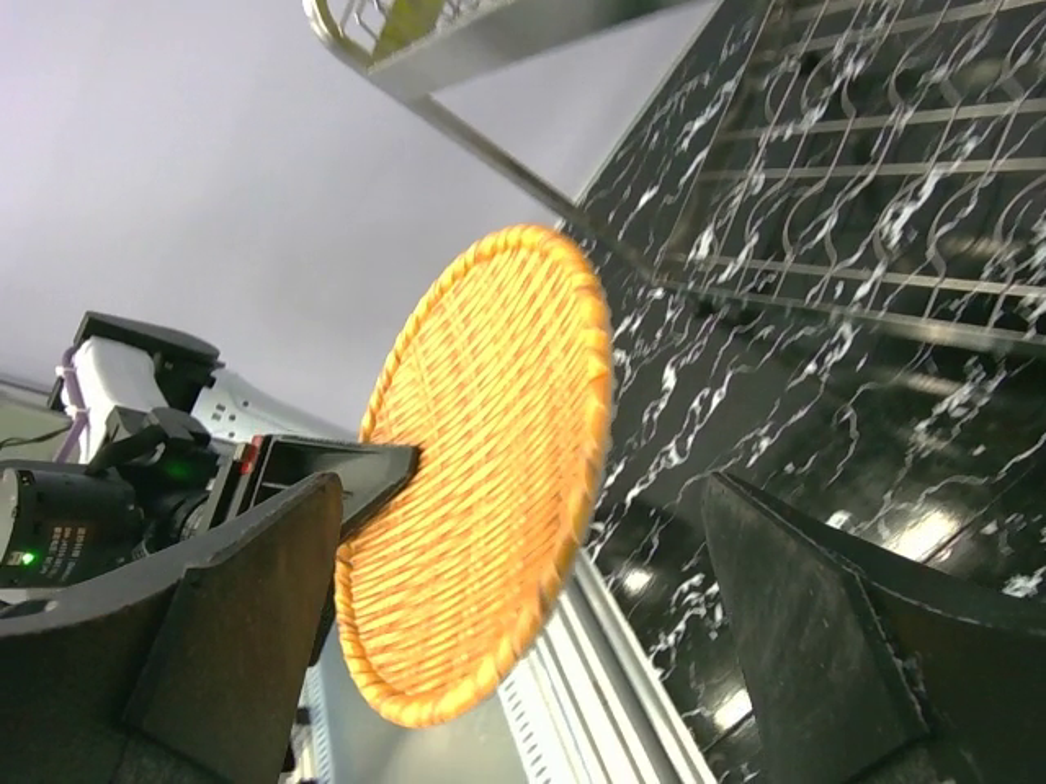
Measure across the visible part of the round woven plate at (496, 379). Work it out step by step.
Physical size ≈ 16.2 cm
Edges: (417, 725), (533, 227)
Size in the image = sqrt((533 - 417)^2 + (725 - 227)^2) = 511 px
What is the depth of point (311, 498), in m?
0.13
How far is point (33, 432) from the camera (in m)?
0.72
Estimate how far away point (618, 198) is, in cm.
77.4
